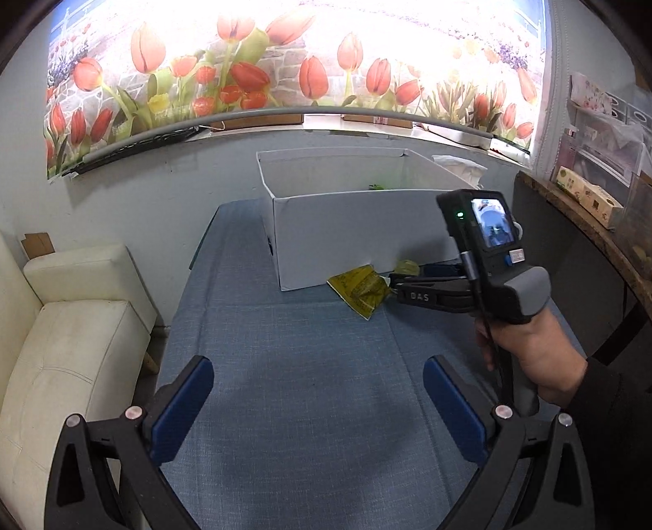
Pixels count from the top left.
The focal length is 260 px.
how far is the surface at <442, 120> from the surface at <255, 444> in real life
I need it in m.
0.730

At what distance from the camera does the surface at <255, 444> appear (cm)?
16.3

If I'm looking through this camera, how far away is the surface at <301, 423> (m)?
0.182

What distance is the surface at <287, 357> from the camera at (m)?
0.233

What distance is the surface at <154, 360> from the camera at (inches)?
31.0

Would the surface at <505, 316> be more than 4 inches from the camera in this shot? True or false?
true

